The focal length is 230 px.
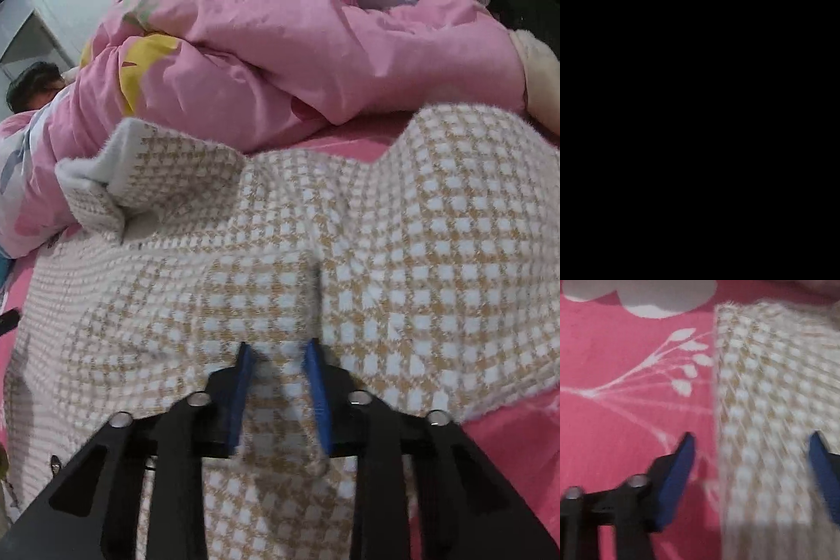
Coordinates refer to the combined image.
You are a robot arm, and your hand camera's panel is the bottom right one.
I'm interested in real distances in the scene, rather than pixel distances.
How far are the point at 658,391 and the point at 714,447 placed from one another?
0.057m

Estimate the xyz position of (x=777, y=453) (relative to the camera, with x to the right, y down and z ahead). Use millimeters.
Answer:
(46, 21, 134)

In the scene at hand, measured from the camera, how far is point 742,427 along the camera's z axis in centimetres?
13.9

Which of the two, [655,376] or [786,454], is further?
[655,376]

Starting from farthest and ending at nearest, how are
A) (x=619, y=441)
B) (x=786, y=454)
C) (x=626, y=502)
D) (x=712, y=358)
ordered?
(x=712, y=358)
(x=619, y=441)
(x=786, y=454)
(x=626, y=502)

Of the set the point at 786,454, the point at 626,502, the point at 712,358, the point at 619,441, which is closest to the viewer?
the point at 626,502

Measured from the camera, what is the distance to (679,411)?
0.166m

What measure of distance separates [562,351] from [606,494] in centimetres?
16.6

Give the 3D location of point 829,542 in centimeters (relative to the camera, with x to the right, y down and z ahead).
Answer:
(7.3, 8.0, 11.4)

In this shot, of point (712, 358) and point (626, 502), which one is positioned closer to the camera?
point (626, 502)

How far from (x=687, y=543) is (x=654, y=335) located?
0.162m

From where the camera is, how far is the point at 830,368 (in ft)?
0.515

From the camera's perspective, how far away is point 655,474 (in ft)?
0.307

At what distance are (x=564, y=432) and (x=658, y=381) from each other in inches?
3.40

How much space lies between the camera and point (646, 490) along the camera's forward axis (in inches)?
3.30

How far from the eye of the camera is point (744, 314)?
16.5 centimetres

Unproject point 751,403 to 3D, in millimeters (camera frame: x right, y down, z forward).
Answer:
(32, -10, 143)

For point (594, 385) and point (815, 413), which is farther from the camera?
point (594, 385)

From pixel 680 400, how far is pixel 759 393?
0.057m

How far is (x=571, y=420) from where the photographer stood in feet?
0.535

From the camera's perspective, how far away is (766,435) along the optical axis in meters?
0.138

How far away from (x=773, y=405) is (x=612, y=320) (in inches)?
6.54

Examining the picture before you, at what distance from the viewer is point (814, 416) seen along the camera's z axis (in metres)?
0.142
